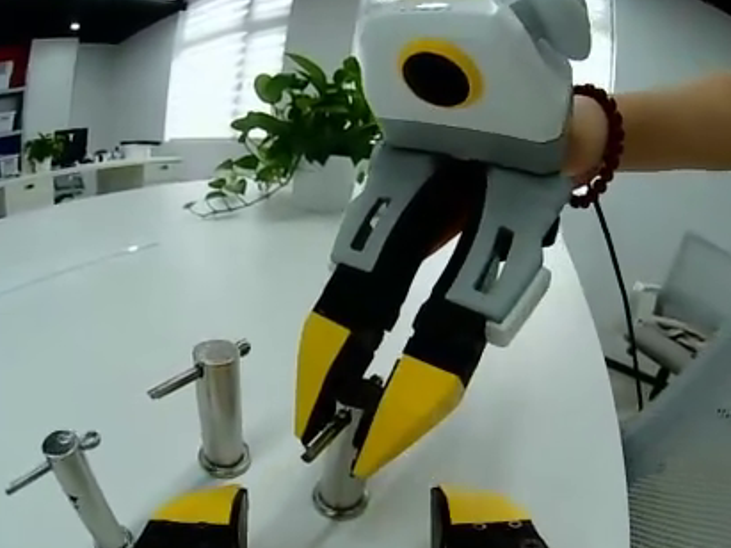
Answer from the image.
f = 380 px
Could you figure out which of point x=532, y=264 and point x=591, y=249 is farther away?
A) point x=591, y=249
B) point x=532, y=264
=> A
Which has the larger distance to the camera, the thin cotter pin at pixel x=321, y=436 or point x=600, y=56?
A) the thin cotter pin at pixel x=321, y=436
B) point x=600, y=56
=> B
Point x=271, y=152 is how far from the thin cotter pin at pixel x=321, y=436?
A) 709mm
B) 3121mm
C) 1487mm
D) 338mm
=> A
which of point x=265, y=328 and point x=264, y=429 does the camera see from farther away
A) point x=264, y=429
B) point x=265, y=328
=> B
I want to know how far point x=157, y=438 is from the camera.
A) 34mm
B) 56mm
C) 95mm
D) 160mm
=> D
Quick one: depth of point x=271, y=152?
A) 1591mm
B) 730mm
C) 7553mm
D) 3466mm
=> B
